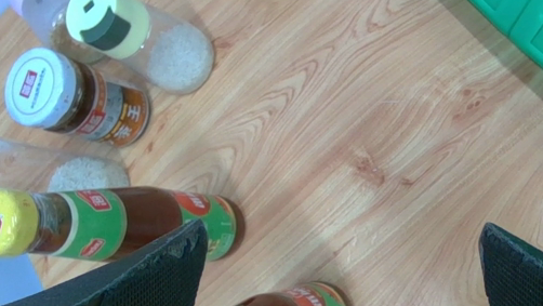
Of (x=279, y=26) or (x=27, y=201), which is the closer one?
(x=27, y=201)

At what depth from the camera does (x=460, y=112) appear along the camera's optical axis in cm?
32.3

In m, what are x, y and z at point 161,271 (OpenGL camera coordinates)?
(-0.026, -0.029, -0.117)

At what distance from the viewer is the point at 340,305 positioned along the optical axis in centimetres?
31.6

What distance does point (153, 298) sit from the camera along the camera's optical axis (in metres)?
0.112

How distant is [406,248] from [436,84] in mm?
123

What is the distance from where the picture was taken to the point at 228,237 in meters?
0.367

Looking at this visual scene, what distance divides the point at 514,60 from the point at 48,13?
0.409 m

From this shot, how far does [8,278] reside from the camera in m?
0.512

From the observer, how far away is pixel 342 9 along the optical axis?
381mm

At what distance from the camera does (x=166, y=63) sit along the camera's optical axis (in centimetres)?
38.8

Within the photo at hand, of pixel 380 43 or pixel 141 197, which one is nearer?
pixel 141 197

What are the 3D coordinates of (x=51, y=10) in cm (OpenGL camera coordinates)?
(-19.8, 13.0, -46.8)

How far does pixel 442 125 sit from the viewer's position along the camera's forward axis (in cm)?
32.7

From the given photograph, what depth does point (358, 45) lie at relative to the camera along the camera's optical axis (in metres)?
0.369

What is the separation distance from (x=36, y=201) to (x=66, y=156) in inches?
6.91

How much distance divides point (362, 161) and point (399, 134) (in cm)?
3.5

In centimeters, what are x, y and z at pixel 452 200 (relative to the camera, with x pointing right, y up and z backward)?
(12.8, -3.4, -31.5)

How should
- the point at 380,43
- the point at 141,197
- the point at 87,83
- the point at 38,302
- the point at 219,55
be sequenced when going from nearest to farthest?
the point at 38,302 < the point at 141,197 < the point at 380,43 < the point at 87,83 < the point at 219,55

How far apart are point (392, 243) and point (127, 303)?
0.262 m

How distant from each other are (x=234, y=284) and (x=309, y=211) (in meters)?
0.089

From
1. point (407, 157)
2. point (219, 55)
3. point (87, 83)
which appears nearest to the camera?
point (407, 157)

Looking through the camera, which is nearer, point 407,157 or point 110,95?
point 407,157
